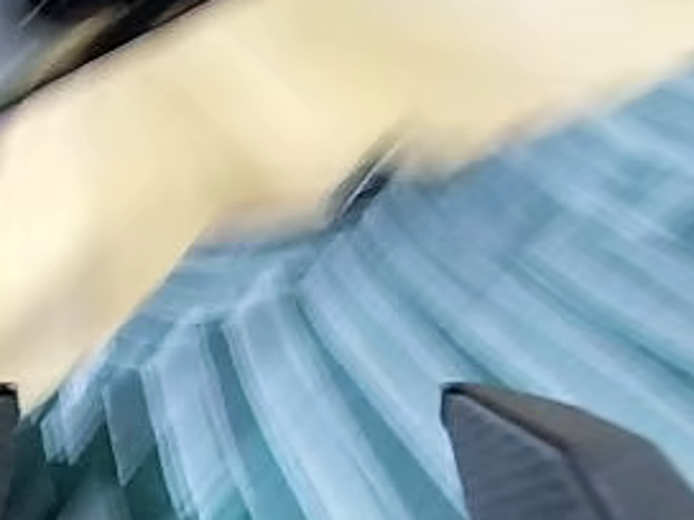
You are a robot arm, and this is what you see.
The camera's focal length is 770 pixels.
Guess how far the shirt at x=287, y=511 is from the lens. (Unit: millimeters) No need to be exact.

213

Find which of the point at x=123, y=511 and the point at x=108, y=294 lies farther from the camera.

point at x=108, y=294

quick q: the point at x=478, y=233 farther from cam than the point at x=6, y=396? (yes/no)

yes

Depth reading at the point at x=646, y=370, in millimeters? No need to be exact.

214

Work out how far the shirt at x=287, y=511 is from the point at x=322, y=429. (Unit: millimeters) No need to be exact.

31

